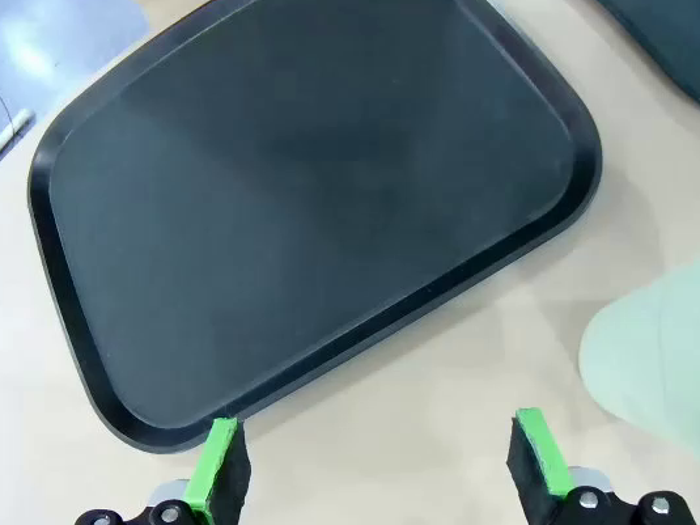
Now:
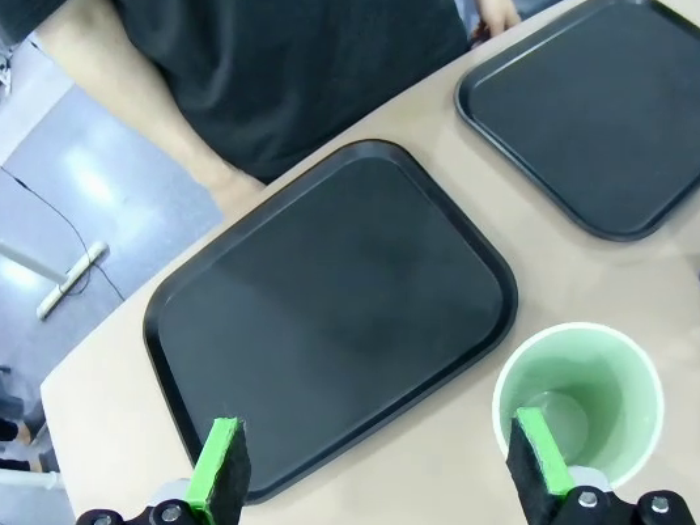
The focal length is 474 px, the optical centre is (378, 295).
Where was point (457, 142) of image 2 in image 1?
out of view
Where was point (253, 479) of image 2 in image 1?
[174, 411]
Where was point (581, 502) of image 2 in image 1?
on the gripper
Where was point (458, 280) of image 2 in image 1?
[509, 121]
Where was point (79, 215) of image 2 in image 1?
[7, 83]
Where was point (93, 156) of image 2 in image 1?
[28, 20]
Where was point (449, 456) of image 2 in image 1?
[486, 387]
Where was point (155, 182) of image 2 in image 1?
[90, 43]
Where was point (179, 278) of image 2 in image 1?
[84, 106]
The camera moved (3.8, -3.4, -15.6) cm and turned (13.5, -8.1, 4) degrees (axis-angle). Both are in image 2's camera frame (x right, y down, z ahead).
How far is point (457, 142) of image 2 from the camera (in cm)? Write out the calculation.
Match in image 1: out of view, so can't triangulate
Estimated depth ~ 47.7 cm
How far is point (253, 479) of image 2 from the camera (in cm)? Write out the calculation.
Match in image 1: (174, 411)
Lens distortion: too large to triangulate
Estimated depth ~ 40.5 cm
